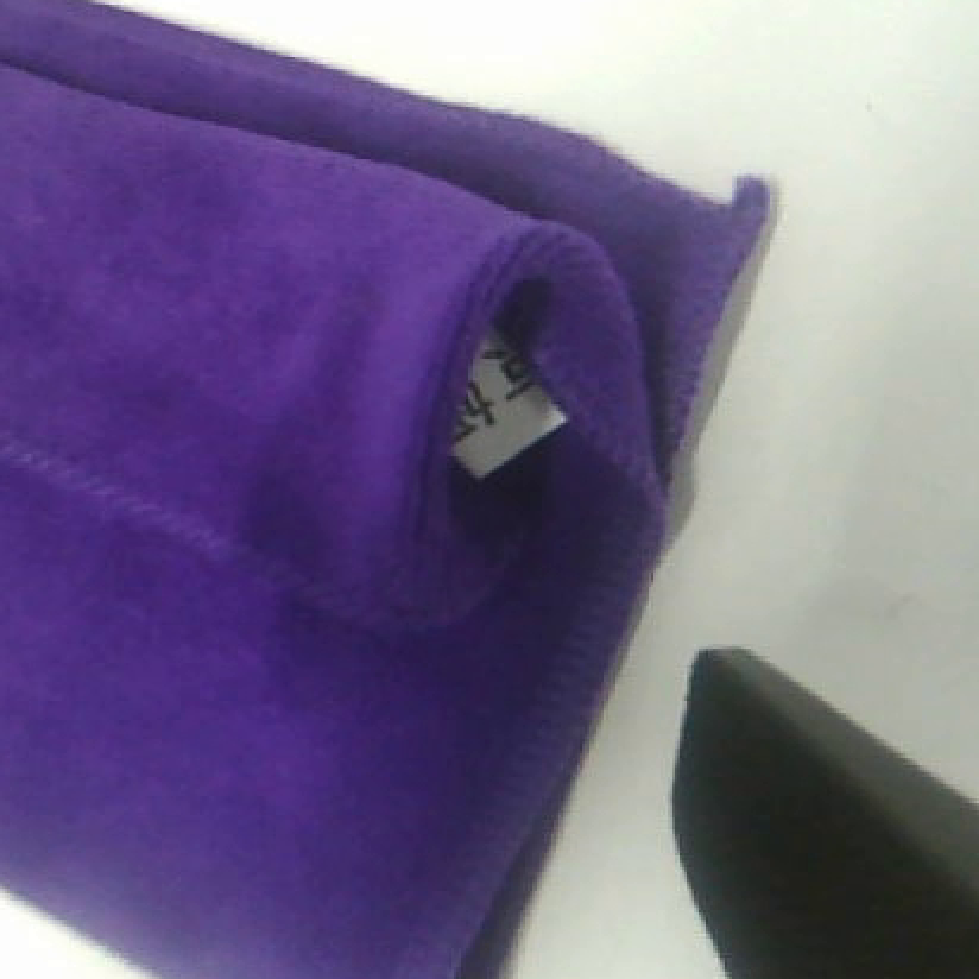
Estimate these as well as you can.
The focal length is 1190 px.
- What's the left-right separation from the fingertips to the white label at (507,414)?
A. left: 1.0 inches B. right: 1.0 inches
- B
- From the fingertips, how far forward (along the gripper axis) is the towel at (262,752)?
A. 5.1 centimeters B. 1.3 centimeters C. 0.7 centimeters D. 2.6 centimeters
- A
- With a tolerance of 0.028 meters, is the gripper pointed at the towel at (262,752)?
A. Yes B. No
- B
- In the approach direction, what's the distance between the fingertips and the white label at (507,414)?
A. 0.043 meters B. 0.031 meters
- A
